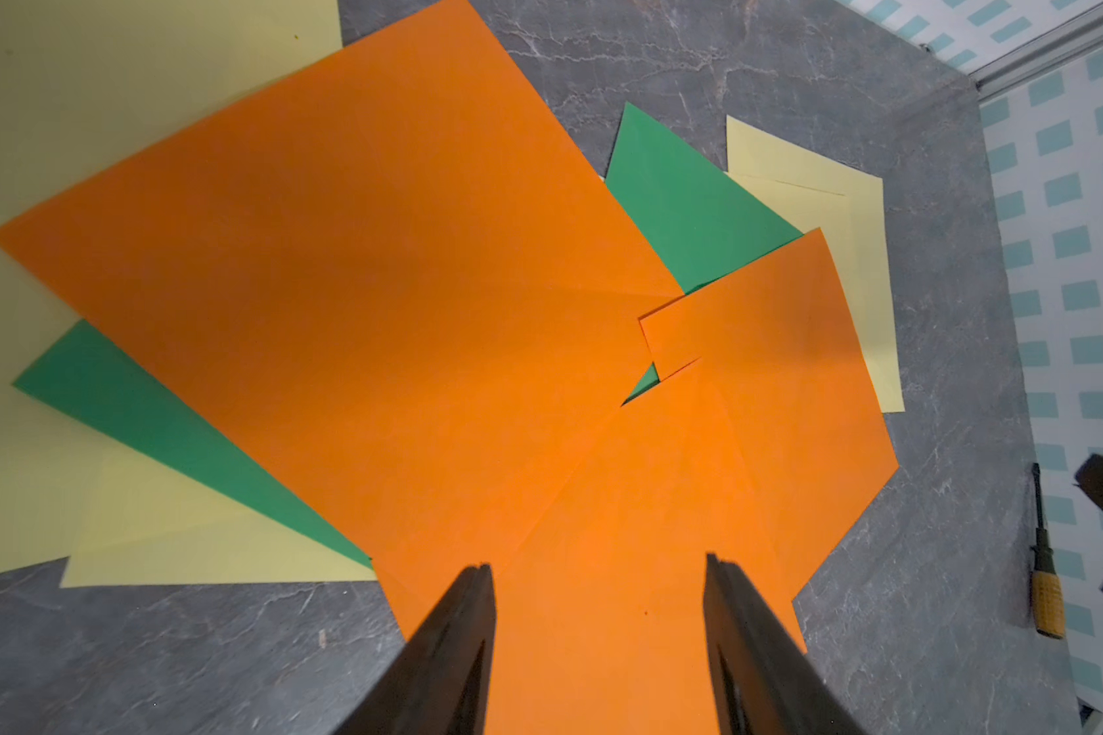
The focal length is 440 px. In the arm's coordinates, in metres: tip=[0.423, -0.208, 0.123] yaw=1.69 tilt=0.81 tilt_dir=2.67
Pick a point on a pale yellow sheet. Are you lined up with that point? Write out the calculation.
Pale yellow sheet: at (763, 161)
Spot straight below the gripper: (464, 515)
Error right in the image ~ 0.197 m
Error up in the image ~ 0.206 m
Image right, in the arm's axes = (cos(yaw), sin(yaw)) = (cos(1.69), sin(1.69)) = (-0.119, 0.993)
Image up, in the arm's axes = (-sin(yaw), cos(yaw)) = (-0.993, -0.119)
Move = error right * image right + error up * image up = 0.197 * (-0.119, 0.993) + 0.206 * (-0.993, -0.119) = (-0.228, 0.171) m
New position = tip + move = (0.423, -0.208) + (-0.228, 0.171) = (0.195, -0.037) m
Length of the move = sqrt((-0.228)**2 + 0.171**2) = 0.285 m
Lined up (within 0.02 m)? 0.285 >= 0.02, so no
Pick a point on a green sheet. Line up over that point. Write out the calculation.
Green sheet: at (711, 230)
Spot straight below the gripper: (464, 515)
Error right in the image ~ 0.145 m
Error up in the image ~ 0.148 m
Image right, in the arm's axes = (cos(yaw), sin(yaw)) = (cos(1.69), sin(1.69)) = (-0.119, 0.993)
Image up, in the arm's axes = (-sin(yaw), cos(yaw)) = (-0.993, -0.119)
Move = error right * image right + error up * image up = 0.145 * (-0.119, 0.993) + 0.148 * (-0.993, -0.119) = (-0.164, 0.126) m
New position = tip + move = (0.423, -0.208) + (-0.164, 0.126) = (0.259, -0.082) m
Length of the move = sqrt((-0.164)**2 + 0.126**2) = 0.207 m
Lined up already (within 0.02 m)? 0.207 >= 0.02, so no
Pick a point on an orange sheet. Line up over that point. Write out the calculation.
Orange sheet: at (763, 326)
Spot straight below the gripper: (464, 515)
Error right in the image ~ 0.190 m
Error up in the image ~ 0.095 m
Image right, in the arm's axes = (cos(yaw), sin(yaw)) = (cos(1.69), sin(1.69)) = (-0.119, 0.993)
Image up, in the arm's axes = (-sin(yaw), cos(yaw)) = (-0.993, -0.119)
Move = error right * image right + error up * image up = 0.190 * (-0.119, 0.993) + 0.095 * (-0.993, -0.119) = (-0.117, 0.177) m
New position = tip + move = (0.423, -0.208) + (-0.117, 0.177) = (0.306, -0.031) m
Length of the move = sqrt((-0.117)**2 + 0.177**2) = 0.212 m
Lined up already (within 0.02 m)? 0.212 >= 0.02, so no
